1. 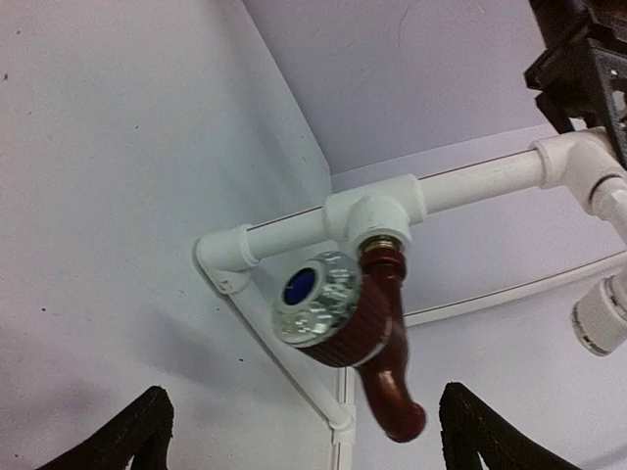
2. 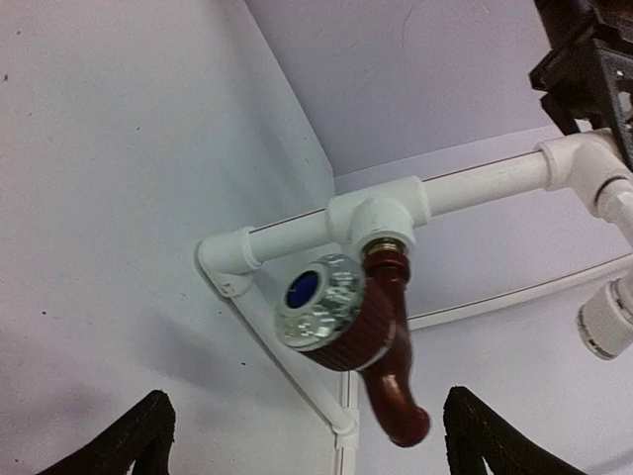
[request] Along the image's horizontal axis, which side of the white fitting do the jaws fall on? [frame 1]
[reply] Left
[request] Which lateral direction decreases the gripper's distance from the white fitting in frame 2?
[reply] Right
